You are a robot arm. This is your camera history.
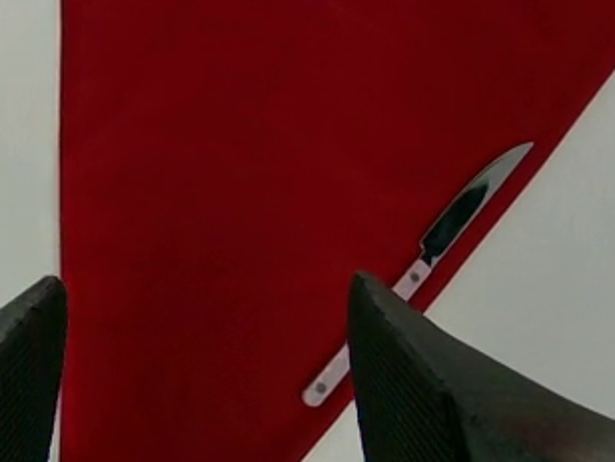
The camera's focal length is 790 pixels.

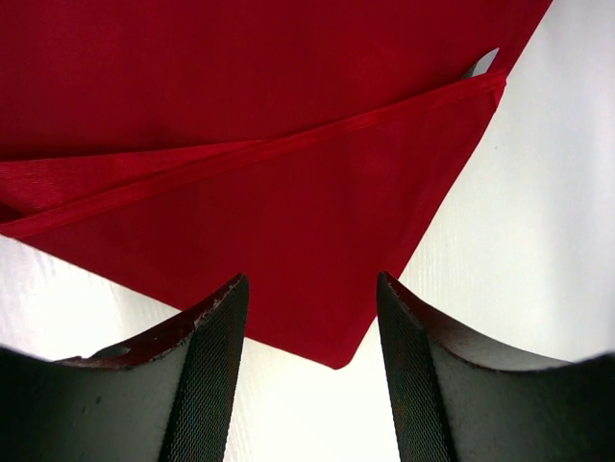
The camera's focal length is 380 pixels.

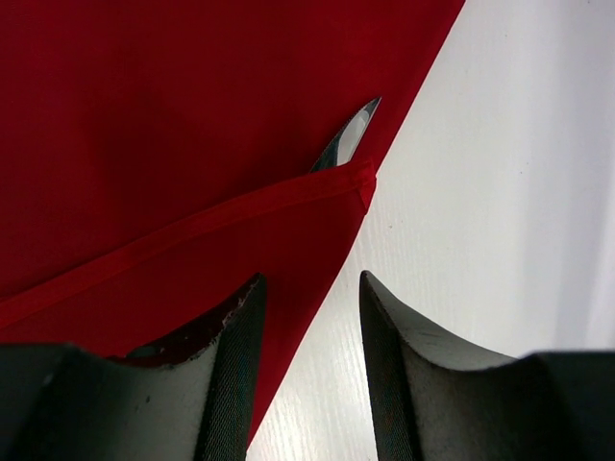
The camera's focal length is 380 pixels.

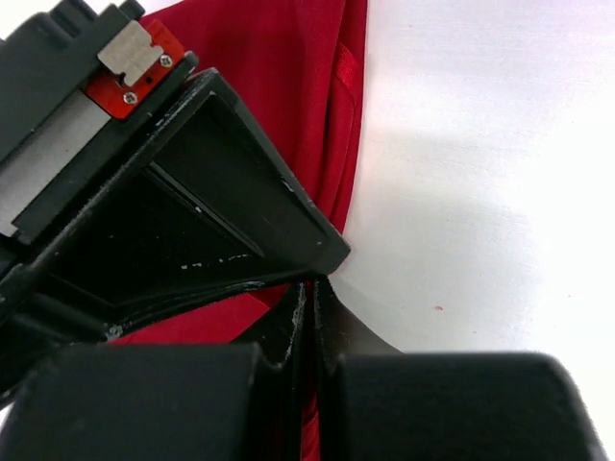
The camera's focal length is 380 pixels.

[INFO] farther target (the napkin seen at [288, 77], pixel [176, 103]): The napkin seen at [288, 77]
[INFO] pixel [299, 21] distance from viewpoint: 5.8 in
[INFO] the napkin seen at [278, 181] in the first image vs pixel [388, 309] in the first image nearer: Pixel [388, 309] in the first image
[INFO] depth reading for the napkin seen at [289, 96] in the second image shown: 8.2 in
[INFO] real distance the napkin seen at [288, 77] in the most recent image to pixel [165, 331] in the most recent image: 5.2 in
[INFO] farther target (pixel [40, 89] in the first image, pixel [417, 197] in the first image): Pixel [417, 197] in the first image
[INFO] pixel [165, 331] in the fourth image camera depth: 7.3 in
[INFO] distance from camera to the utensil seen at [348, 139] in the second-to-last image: 6.7 in
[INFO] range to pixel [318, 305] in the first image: 19.2 in
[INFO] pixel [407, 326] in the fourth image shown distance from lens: 5.4 in
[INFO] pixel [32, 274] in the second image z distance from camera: 7.1 in
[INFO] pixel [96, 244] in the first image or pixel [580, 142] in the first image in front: Pixel [96, 244] in the first image
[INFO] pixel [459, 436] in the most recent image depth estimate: 1.2 in
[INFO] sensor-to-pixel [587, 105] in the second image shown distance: 11.8 in
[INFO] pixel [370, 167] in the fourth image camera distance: 5.6 in
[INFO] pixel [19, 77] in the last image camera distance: 2.4 in
